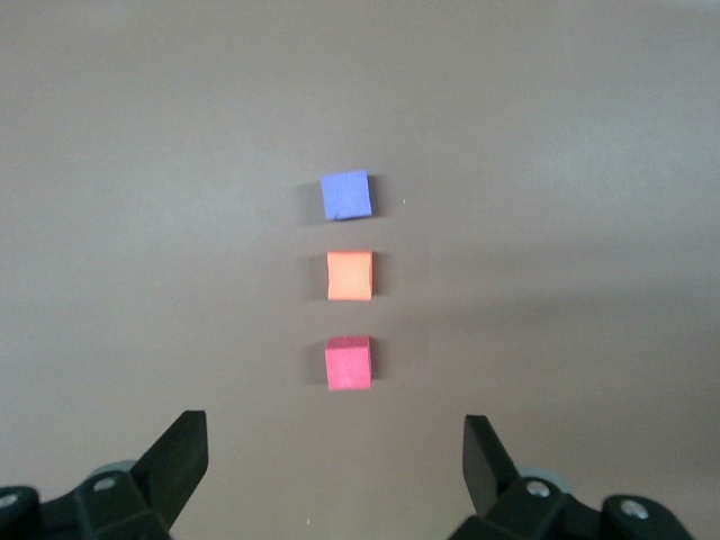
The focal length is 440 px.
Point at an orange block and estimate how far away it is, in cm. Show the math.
Pixel: (349, 267)
Edge pixels: (349, 252), (349, 299)
Size in pixels = 299 - 252 = 47 px
Actual size ~ 6.5 cm
Depth = focal length * actual size / size in pixels = 440 * 6.5 / 47 = 60.9 cm
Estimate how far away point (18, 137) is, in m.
0.639
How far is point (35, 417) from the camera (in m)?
0.687
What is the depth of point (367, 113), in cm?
62.1
